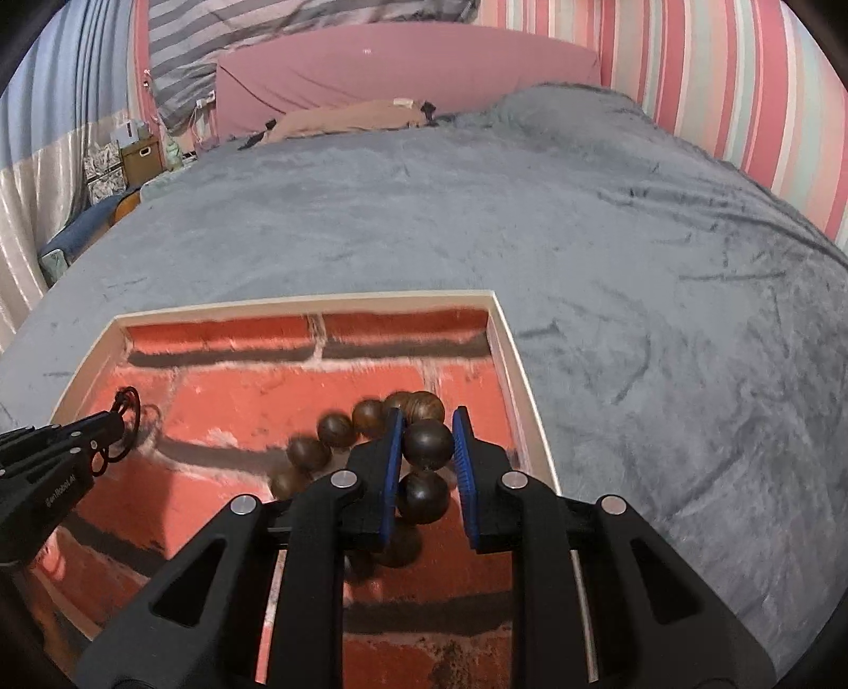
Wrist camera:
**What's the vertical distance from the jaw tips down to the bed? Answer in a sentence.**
The tool tip's height over the bed is 44 mm.

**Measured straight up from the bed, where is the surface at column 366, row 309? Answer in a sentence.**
The surface at column 366, row 309 is 24 mm above the bed.

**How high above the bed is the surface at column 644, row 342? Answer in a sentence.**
Measured up from the bed, the surface at column 644, row 342 is at 0 mm.

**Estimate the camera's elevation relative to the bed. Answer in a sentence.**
The camera is 160 mm above the bed.

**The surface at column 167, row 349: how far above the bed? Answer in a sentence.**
Measured up from the bed, the surface at column 167, row 349 is at 0 mm.

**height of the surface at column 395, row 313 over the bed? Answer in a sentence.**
Relative to the bed, the height of the surface at column 395, row 313 is 21 mm.

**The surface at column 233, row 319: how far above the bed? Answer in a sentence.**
The surface at column 233, row 319 is 22 mm above the bed.

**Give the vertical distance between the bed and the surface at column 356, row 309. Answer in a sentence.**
Relative to the bed, the height of the surface at column 356, row 309 is 24 mm.

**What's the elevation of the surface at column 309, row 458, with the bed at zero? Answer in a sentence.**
The surface at column 309, row 458 is 25 mm above the bed.

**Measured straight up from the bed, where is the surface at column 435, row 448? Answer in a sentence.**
Relative to the bed, the height of the surface at column 435, row 448 is 64 mm.

